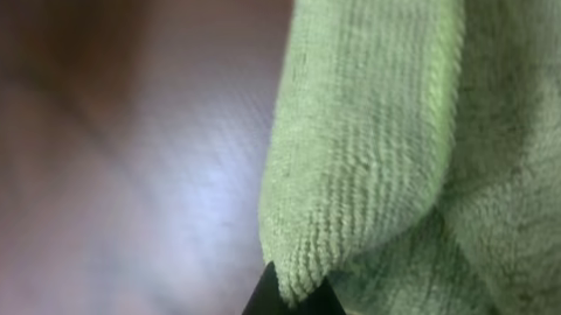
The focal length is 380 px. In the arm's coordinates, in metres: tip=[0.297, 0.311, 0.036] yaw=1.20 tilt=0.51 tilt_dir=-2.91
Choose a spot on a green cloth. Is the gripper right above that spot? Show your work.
Green cloth: pixel (463, 184)
Going straight down, the gripper lands at: (325, 244)
Error right in the image ≈ 0.045 m
Error up in the image ≈ 0.024 m
Image right, in the arm's axes = (cos(yaw), sin(yaw)) = (cos(1.20), sin(1.20)) = (0.362, 0.932)
Image up, in the arm's axes = (-sin(yaw), cos(yaw)) = (-0.932, 0.362)
Move = error right × image right + error up × image up = 0.045 × (0.362, 0.932) + 0.024 × (-0.932, 0.362) = (-0.006, 0.051) m
Goal = tip + move = (0.297, 0.311) + (-0.006, 0.051) = (0.291, 0.362) m
Length of the move = √((-0.006)² + 0.051²) = 0.051 m
Lined up (within 0.02 m)? 0.051 ≥ 0.02, so no
